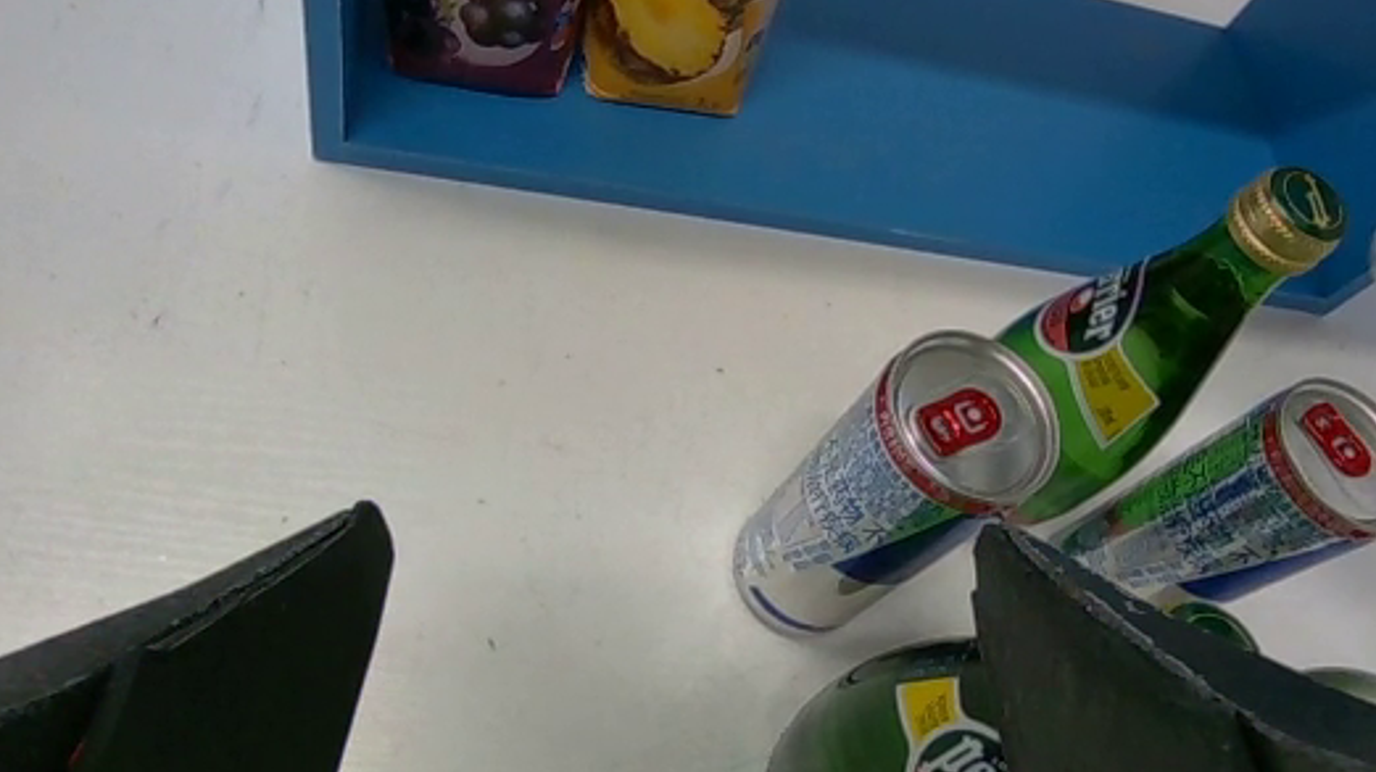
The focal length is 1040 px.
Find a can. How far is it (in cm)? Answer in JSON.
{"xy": [947, 438], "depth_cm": 27.1}
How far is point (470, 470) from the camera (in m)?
0.37
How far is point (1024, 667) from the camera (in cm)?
12.6
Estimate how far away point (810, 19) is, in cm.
51.5
